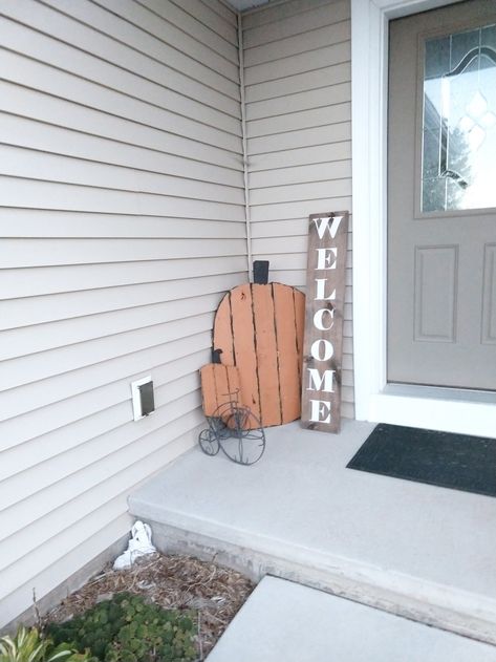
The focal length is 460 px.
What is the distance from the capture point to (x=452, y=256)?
2.33m

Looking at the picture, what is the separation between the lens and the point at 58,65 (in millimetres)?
1547

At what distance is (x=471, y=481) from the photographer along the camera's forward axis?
188 cm

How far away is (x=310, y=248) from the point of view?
99.1 inches

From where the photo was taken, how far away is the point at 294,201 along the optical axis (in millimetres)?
2588

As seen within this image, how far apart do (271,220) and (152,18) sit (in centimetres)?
114

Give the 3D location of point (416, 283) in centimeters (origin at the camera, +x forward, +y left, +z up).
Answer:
(243, -89, 25)

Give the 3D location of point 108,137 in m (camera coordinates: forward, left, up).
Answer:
(1.76, 0.53, 0.74)

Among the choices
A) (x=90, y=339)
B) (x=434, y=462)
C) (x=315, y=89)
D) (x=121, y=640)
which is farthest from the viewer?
(x=315, y=89)

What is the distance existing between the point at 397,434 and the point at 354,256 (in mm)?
944

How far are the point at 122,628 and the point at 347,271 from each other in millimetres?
1875

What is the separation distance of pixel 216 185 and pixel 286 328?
0.86 m

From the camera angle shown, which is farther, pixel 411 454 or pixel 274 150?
pixel 274 150

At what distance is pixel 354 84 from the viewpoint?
229 cm

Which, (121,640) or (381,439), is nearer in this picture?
(121,640)

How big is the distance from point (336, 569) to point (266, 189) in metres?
1.98

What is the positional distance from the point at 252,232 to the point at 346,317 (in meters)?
0.76

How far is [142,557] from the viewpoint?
6.03ft

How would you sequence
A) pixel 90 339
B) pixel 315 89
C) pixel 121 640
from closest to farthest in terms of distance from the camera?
pixel 121 640
pixel 90 339
pixel 315 89

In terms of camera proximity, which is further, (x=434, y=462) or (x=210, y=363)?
(x=210, y=363)

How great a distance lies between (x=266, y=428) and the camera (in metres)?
2.52

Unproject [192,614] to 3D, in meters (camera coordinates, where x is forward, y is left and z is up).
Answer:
(1.51, 0.18, -0.93)

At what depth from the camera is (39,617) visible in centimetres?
146
